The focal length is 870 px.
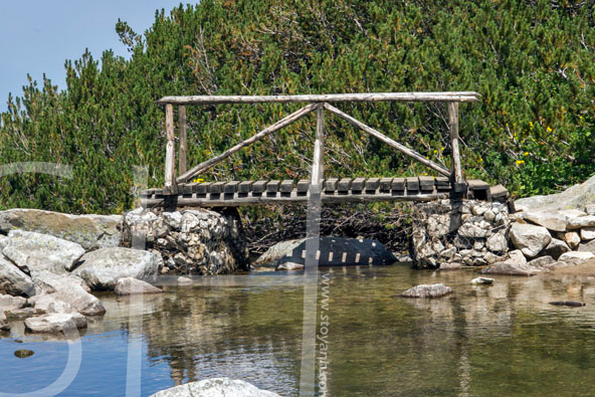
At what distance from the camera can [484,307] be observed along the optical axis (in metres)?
14.5

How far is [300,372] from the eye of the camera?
10.6 m

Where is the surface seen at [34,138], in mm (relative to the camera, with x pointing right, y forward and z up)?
(-8340, 28318, 1928)

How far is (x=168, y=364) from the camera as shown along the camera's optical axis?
1129 centimetres

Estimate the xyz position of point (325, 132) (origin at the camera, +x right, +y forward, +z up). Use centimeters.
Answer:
(76, 2403, 183)

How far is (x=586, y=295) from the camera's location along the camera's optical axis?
1492 cm

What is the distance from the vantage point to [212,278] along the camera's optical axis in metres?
20.1

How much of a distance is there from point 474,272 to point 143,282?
23.0 feet

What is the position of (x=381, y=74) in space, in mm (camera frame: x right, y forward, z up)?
(2257, 23292, 3329)

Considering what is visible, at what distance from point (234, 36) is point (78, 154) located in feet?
21.2

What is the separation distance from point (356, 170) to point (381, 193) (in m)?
3.45

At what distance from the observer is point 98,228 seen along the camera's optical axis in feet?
72.8

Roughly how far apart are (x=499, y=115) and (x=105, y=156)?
1170 centimetres

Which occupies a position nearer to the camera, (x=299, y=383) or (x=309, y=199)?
(x=299, y=383)

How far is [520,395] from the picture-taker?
9127 mm

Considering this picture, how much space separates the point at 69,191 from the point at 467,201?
481 inches

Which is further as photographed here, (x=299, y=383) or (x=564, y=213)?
(x=564, y=213)

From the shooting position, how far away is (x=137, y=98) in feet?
92.0

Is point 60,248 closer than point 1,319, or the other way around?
point 1,319

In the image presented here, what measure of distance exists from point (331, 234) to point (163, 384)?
547 inches

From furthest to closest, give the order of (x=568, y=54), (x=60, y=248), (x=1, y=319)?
(x=568, y=54) > (x=60, y=248) > (x=1, y=319)

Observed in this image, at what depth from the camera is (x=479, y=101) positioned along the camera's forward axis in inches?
871

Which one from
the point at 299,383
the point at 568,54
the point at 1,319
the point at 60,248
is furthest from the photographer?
the point at 568,54
